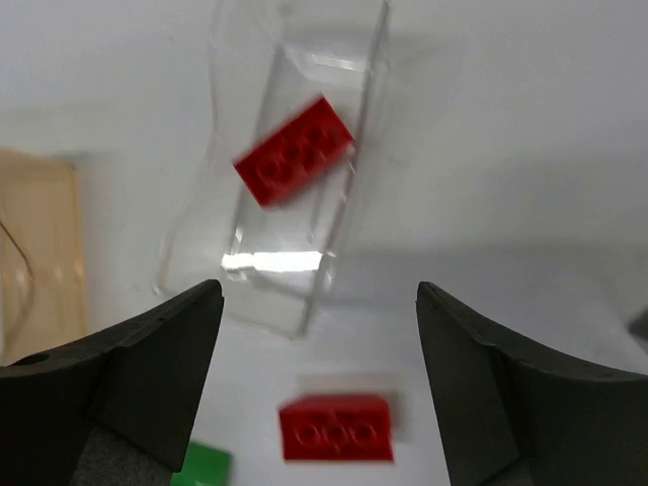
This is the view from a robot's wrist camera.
> Is the tan container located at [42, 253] at a distance of less than 20 in from the tips of the gripper fingers? (Y/N)
Y
